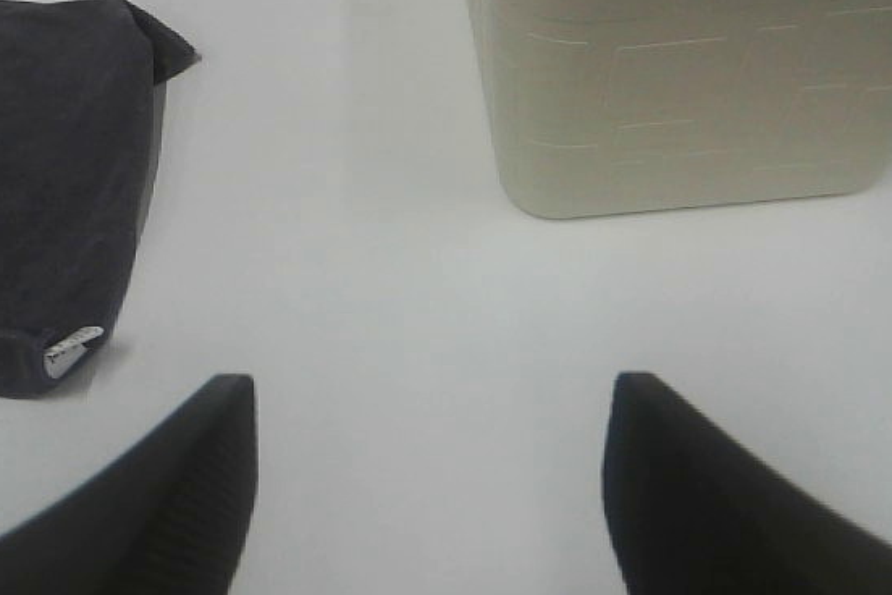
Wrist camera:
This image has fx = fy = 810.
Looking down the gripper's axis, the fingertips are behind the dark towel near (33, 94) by 14.1 in.
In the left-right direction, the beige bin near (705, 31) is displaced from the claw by 4.3 in right.
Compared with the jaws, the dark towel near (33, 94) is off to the left.
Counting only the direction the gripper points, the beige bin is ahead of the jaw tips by 8.2 in.
